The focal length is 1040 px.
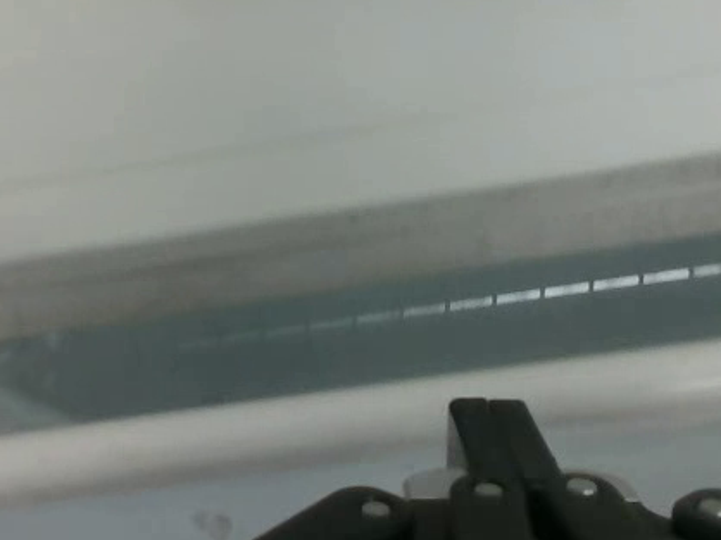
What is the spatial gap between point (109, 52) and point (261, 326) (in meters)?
0.295

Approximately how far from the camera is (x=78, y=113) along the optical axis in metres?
0.271

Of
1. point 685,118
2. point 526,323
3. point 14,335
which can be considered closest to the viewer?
point 685,118

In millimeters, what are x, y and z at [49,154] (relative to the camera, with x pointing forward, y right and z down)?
(267, -80, -30)

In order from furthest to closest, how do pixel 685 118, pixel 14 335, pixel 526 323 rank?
pixel 526 323 > pixel 14 335 > pixel 685 118

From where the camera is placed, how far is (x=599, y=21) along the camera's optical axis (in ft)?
0.858

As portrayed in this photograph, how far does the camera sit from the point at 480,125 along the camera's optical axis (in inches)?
10.09

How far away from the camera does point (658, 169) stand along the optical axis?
0.828ft

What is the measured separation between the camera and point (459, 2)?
26.8 cm

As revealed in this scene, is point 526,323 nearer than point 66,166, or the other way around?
point 66,166

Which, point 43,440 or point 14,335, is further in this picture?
point 14,335

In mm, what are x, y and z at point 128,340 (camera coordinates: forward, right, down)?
(550, -123, 38)

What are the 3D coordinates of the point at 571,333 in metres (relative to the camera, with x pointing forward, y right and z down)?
(0.545, 0.109, 0.033)

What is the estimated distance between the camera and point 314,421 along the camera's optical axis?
0.252 m

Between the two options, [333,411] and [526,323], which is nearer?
[333,411]

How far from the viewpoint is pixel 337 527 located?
13.0 cm

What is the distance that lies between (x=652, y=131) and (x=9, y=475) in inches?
6.91

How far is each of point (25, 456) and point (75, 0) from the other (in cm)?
12.3

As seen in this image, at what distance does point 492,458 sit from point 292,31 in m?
0.155

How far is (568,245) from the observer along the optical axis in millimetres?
282

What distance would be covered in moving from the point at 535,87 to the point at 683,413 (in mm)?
85

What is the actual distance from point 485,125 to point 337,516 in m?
0.145

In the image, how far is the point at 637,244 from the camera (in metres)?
0.285
